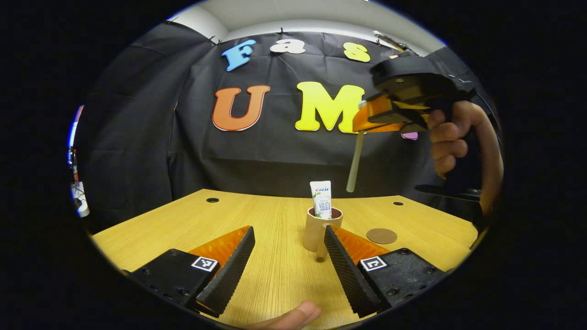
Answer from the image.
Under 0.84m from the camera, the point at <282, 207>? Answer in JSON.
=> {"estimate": true}
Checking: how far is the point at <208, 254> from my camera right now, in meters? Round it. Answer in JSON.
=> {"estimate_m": 0.08}
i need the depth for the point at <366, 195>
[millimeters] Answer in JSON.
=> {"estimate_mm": 643}
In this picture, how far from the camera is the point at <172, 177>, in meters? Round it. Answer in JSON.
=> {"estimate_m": 0.58}
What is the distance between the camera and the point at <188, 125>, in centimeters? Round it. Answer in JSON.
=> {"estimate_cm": 57}
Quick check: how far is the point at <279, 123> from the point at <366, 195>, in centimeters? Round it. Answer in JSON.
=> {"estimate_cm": 57}
